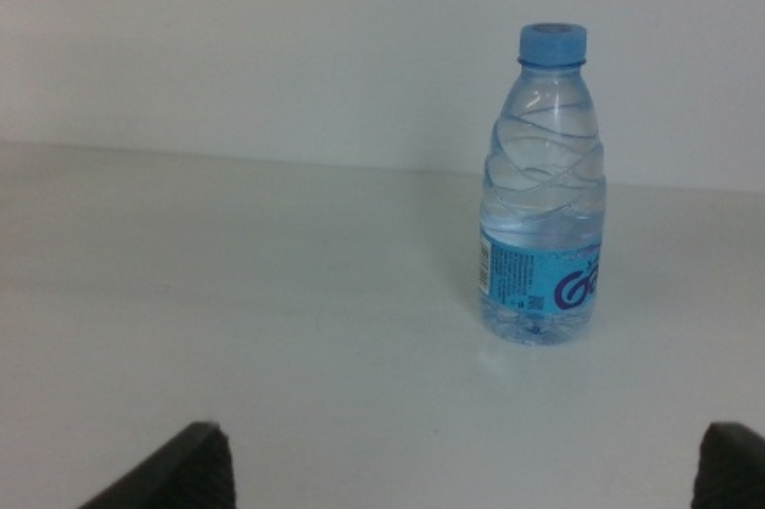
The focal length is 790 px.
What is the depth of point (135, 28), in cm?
64.2
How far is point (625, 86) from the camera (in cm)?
59.2
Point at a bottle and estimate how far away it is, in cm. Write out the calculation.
Position in the image: (543, 165)
Endpoints: (530, 344), (559, 25)
Size in pixels = sqrt((559 - 530)^2 + (344 - 25)^2) = 320 px
Physical size ≈ 16.6 cm
Depth = focal length * physical size / size in pixels = 790 * 16.6 / 320 = 41.0 cm
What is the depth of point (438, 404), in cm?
39.1
